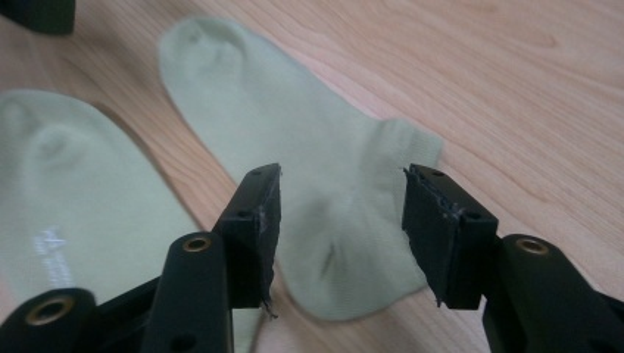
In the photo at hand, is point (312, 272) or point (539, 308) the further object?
point (312, 272)

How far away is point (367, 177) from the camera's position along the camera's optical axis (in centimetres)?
15.8

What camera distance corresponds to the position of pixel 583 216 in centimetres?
14.6

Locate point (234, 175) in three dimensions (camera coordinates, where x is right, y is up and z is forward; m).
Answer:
(-0.039, 0.000, 0.161)

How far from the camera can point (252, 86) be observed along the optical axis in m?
0.185

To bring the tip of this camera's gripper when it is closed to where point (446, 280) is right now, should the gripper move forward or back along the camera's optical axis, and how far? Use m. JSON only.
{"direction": "back", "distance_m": 0.037}

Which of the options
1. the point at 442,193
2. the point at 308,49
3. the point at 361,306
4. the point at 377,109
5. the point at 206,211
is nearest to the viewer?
the point at 442,193

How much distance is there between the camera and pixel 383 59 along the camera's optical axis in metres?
0.190

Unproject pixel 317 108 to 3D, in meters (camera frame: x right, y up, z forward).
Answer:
(0.003, 0.038, 0.177)

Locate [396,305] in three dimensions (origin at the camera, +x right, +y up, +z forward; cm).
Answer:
(3.5, -5.4, 13.3)

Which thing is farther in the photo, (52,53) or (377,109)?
(52,53)

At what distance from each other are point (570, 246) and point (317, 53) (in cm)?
16.2

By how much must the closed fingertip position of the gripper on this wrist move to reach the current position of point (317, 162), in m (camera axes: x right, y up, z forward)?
(-0.006, 0.013, 0.050)

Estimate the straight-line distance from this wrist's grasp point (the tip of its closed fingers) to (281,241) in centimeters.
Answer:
4.7

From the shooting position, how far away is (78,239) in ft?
0.492

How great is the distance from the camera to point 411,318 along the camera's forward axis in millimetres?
130

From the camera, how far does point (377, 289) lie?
13.5 cm

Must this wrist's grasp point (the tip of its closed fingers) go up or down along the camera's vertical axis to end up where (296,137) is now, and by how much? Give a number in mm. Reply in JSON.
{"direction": "up", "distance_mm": 27}

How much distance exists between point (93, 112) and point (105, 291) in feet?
0.339

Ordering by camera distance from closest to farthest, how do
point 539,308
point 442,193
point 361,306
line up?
point 539,308
point 442,193
point 361,306

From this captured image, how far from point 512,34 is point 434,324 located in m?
0.177

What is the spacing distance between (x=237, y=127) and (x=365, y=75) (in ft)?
0.259

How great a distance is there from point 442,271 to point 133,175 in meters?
0.152

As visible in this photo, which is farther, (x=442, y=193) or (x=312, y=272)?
(x=312, y=272)

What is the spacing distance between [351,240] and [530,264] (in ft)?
0.286

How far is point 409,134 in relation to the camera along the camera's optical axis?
16.7 centimetres

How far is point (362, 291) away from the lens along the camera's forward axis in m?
0.135
